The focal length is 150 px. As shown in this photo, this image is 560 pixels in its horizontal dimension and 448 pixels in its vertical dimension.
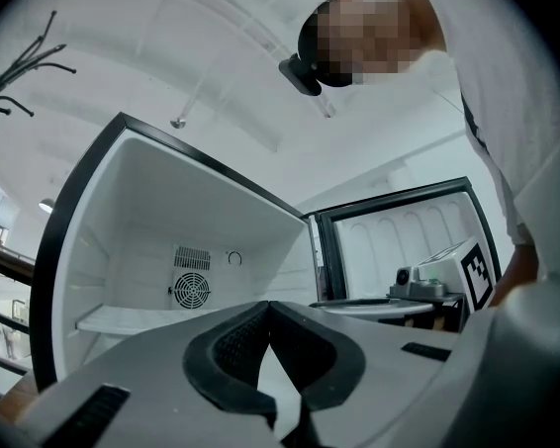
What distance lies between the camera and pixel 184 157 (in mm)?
163

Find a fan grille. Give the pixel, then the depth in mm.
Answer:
(191,291), 286 mm

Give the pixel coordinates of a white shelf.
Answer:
(140,318)

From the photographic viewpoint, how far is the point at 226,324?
0.067 meters

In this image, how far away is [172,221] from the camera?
270 millimetres

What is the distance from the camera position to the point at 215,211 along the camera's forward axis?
0.891ft

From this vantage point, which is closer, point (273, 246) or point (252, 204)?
point (252, 204)

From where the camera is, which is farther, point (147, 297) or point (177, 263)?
point (177, 263)

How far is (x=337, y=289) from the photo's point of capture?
0.288 meters

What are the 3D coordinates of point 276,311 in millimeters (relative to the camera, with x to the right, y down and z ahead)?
(-2, 58, 91)

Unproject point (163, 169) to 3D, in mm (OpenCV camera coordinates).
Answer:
(-157, -77, 165)

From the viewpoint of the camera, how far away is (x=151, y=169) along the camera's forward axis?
0.159m

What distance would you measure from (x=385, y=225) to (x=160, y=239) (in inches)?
20.23

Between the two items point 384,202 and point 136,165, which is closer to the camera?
point 136,165

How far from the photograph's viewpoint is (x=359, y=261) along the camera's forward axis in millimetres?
323

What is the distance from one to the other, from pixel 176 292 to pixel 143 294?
69 mm

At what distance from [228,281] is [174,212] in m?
0.226

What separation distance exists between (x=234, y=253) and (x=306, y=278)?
0.709ft

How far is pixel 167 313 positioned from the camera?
0.226m
